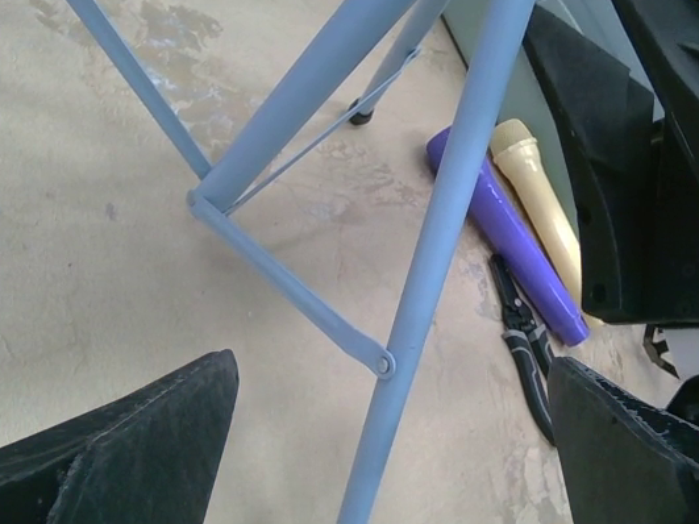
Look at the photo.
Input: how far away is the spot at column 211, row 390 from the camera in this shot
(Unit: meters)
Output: 0.133 m
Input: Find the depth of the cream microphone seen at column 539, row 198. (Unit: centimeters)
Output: 56.7 cm
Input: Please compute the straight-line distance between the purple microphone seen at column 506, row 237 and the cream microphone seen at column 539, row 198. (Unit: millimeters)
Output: 92 mm
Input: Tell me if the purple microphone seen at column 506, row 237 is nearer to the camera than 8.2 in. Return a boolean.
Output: false
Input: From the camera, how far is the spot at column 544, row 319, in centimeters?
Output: 51.8 cm
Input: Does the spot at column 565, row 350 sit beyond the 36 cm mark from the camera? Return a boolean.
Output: true
